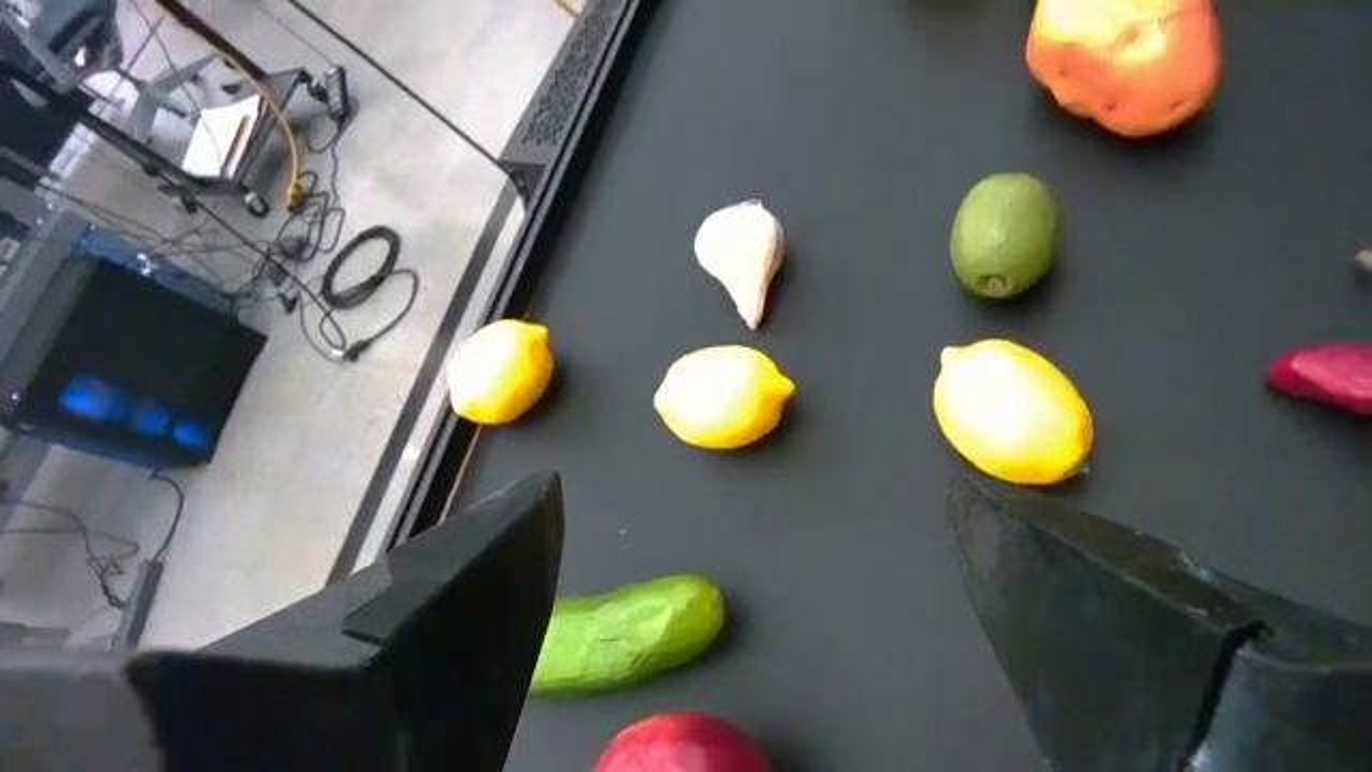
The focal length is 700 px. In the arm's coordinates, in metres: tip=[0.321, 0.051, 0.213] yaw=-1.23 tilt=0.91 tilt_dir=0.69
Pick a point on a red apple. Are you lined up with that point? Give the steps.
Red apple: pixel (674, 740)
Spot straight below the gripper: (934, 667)
Gap right in the image ≈ -0.090 m
Gap up in the image ≈ -0.029 m
Image right, in the arm's axes = (cos(yaw), sin(yaw)) = (cos(-1.23), sin(-1.23)) = (0.334, -0.942)
Image up, in the arm's axes = (-sin(yaw), cos(yaw)) = (0.942, 0.334)
Move = gap right × image right + gap up × image up = -0.090 × (0.334, -0.942) + (-0.029) × (0.942, 0.334) = (-0.057, 0.075) m
New position = tip + move = (0.321, 0.051) + (-0.057, 0.075) = (0.264, 0.126) m
Length of the move = √((-0.057)² + 0.075²) = 0.094 m
Lined up (within 0.02 m)? 0.094 ≥ 0.02, so no
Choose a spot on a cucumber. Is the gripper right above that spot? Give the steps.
Cucumber: pixel (627, 633)
Spot straight below the gripper: (934, 667)
Gap right in the image ≈ -0.126 m
Gap up in the image ≈ 0.016 m
Image right, in the arm's axes = (cos(yaw), sin(yaw)) = (cos(-1.23), sin(-1.23)) = (0.334, -0.942)
Image up, in the arm's axes = (-sin(yaw), cos(yaw)) = (0.942, 0.334)
Move = gap right × image right + gap up × image up = -0.126 × (0.334, -0.942) + 0.016 × (0.942, 0.334) = (-0.027, 0.124) m
New position = tip + move = (0.321, 0.051) + (-0.027, 0.124) = (0.294, 0.175) m
Length of the move = √((-0.027)² + 0.124²) = 0.127 m
Lined up (within 0.02 m)? 0.127 ≥ 0.02, so no
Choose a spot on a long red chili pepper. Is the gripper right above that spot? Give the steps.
Long red chili pepper: pixel (1321, 374)
Spot straight below the gripper: (934, 667)
Gap right in the image ≈ 0.155 m
Gap up in the image ≈ 0.090 m
Image right, in the arm's axes = (cos(yaw), sin(yaw)) = (cos(-1.23), sin(-1.23)) = (0.334, -0.942)
Image up, in the arm's axes = (-sin(yaw), cos(yaw)) = (0.942, 0.334)
Move = gap right × image right + gap up × image up = 0.155 × (0.334, -0.942) + 0.090 × (0.942, 0.334) = (0.137, -0.116) m
New position = tip + move = (0.321, 0.051) + (0.137, -0.116) = (0.458, -0.065) m
Length of the move = √(0.137² + (-0.116)²) = 0.180 m
Lined up (within 0.02 m)? 0.180 ≥ 0.02, so no
